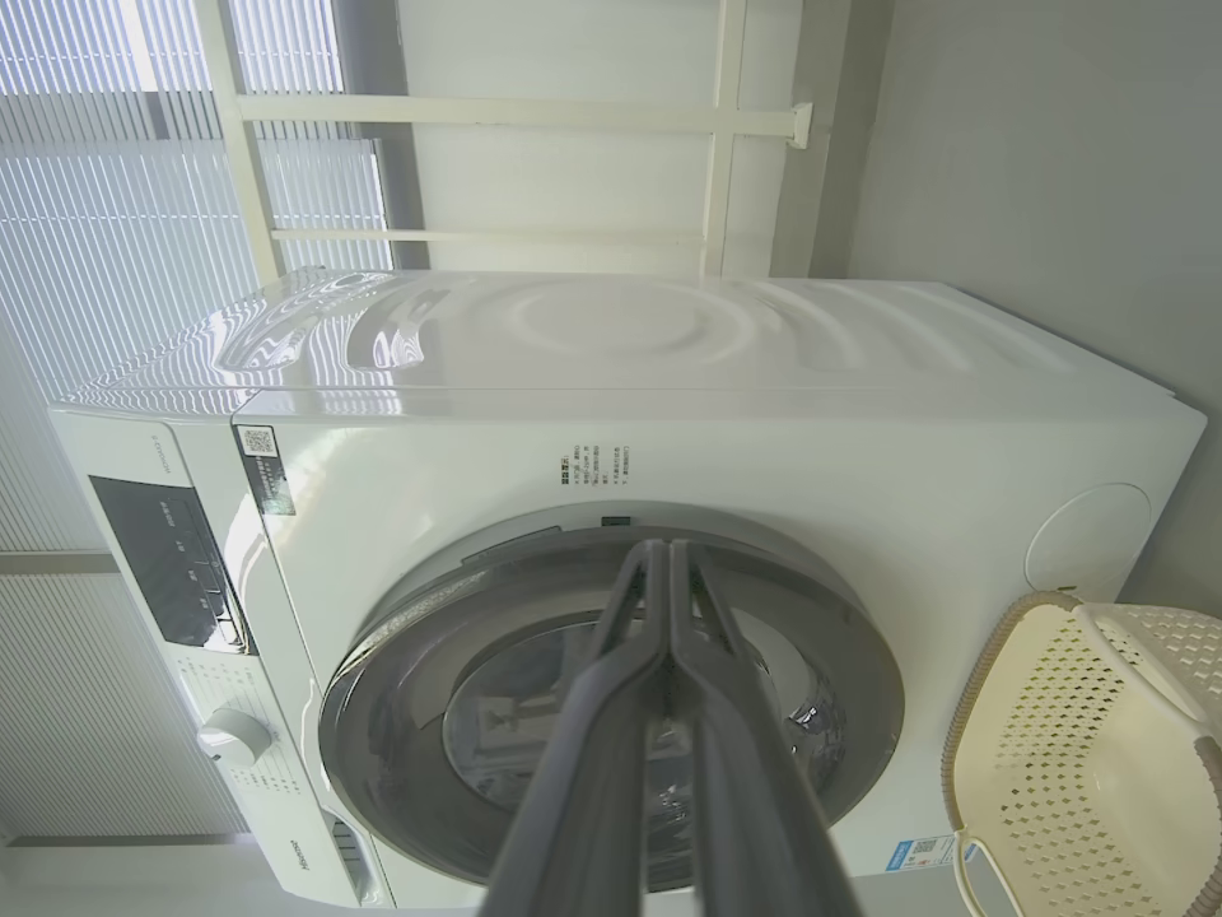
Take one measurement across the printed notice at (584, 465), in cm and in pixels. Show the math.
True span ~ 4.6 cm
Endpoints: (559, 465), (630, 465)
Span in the image = 630 - 559 = 71 px
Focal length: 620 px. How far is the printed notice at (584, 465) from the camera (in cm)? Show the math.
Distance = focal length * true span / span in the image = 620 * 4.6 / 71 = 40.2 cm
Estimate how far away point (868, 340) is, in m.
0.53
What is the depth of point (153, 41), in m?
0.92
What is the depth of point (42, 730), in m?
1.54
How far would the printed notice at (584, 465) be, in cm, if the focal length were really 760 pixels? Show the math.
Distance = focal length * true span / span in the image = 760 * 4.6 / 71 = 49.2 cm
